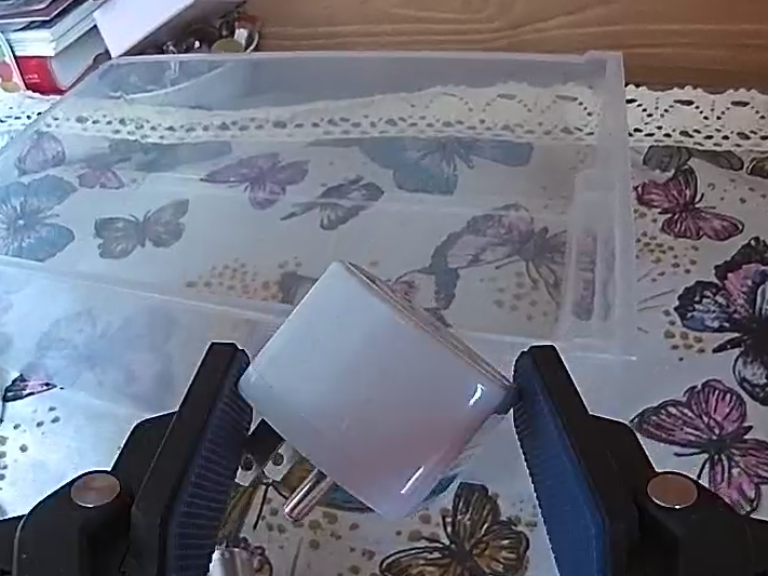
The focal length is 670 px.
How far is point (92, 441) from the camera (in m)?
0.22
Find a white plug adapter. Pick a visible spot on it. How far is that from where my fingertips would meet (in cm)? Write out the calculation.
Where the fingertips would meet: at (385, 385), depth ≈ 12.9 cm
White plug adapter: at (375, 404), depth ≈ 9.9 cm
Ahead = object depth - fingertip depth = 9.9 - 12.9 = -3.0 cm
Right of the fingertips ≈ -0.2 cm
Down from the fingertips ≈ -0.6 cm
Straight-line distance = sqrt(ahead^2 + right^2 + down^2) = sqrt((-3.0)^2 + (-0.2)^2 + (-0.6)^2) = 3.1 cm
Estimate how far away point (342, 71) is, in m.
0.31
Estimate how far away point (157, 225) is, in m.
0.33
